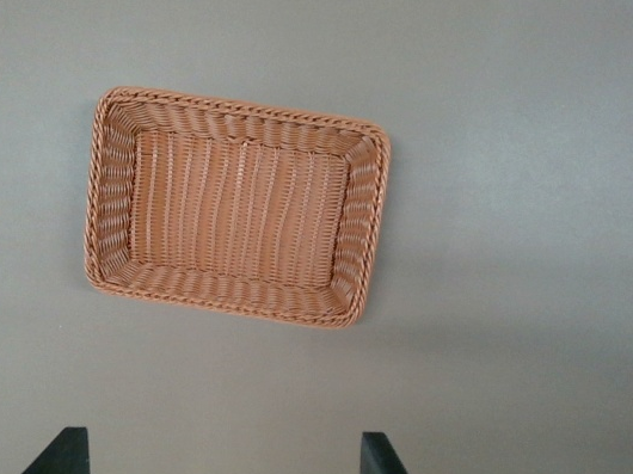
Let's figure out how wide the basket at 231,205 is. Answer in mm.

I'd say 243 millimeters.

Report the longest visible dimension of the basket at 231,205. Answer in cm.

I'd say 34.3 centimeters.

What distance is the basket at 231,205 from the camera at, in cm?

It's 60.2 centimeters away.

